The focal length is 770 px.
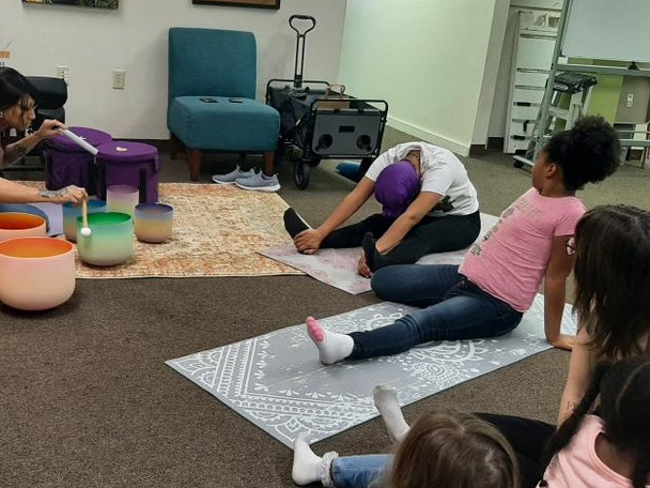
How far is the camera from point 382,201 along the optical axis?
115 inches

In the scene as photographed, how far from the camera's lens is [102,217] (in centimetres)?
272

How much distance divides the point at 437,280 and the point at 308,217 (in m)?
1.28

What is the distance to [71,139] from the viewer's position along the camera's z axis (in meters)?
3.03

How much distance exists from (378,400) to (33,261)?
42.8 inches

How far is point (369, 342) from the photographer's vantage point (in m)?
2.11

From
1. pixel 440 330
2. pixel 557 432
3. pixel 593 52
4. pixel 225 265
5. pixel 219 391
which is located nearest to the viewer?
pixel 557 432

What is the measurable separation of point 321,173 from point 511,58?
2.03 m

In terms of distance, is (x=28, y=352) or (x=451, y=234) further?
(x=451, y=234)

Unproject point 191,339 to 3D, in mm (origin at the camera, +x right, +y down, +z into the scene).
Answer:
(-384, 276, 2187)

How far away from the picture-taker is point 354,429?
1.81m

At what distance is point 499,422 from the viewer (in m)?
1.58

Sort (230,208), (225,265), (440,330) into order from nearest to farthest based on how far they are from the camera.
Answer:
(440,330) → (225,265) → (230,208)

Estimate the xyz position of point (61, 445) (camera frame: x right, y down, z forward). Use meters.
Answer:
(-0.57, 0.43, 1.60)

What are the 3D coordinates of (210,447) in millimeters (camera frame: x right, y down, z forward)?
(-252, 448, 1667)

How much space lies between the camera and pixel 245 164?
4.74m

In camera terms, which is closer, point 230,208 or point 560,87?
point 230,208

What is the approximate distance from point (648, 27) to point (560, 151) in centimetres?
371

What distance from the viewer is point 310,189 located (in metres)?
4.22

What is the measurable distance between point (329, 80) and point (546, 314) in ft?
10.6

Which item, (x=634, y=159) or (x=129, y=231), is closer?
(x=129, y=231)

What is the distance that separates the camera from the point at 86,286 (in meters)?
2.48

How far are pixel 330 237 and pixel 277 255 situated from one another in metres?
0.24
